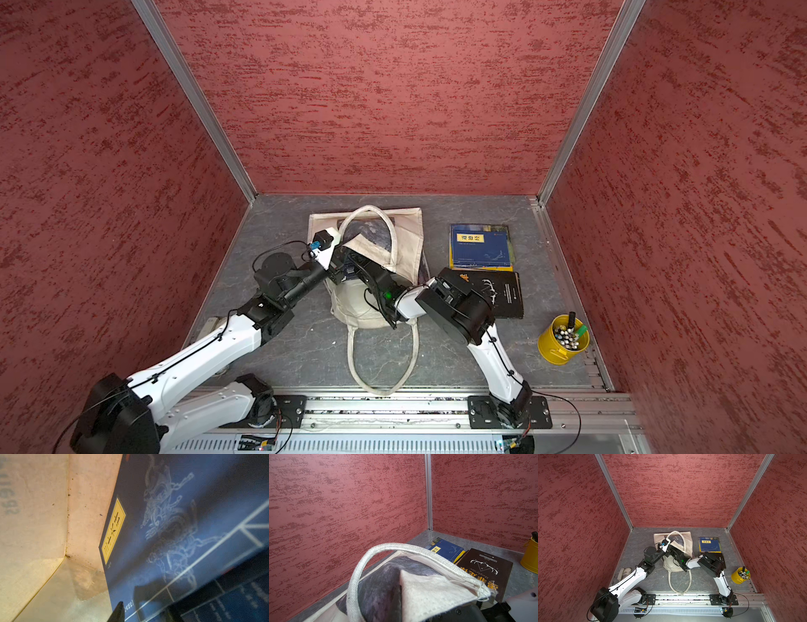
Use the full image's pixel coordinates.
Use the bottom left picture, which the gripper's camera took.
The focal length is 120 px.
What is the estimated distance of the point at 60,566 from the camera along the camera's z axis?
200 millimetres

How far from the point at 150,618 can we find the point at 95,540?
13.5 centimetres

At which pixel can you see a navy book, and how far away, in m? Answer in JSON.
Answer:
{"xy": [176, 513], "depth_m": 0.070}

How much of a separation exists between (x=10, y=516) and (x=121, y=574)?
10.5cm

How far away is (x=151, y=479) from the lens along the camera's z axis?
0.09 metres

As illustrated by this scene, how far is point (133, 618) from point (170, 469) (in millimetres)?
119

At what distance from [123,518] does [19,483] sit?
8.4 cm

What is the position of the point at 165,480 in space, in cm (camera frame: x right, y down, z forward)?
(2.1, -3.4, 7.5)

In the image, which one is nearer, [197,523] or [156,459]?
[197,523]

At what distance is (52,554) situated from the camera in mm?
173

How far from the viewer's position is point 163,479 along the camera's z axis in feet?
0.25

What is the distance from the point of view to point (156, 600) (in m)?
0.09

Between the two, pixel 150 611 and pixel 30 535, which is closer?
pixel 150 611

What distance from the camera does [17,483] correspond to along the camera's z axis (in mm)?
98

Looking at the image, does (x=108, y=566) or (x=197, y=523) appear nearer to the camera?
(x=197, y=523)

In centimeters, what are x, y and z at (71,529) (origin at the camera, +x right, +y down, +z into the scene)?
(-9.3, -1.1, 18.0)

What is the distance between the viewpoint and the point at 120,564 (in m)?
0.13

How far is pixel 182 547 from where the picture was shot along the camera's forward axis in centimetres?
6.8
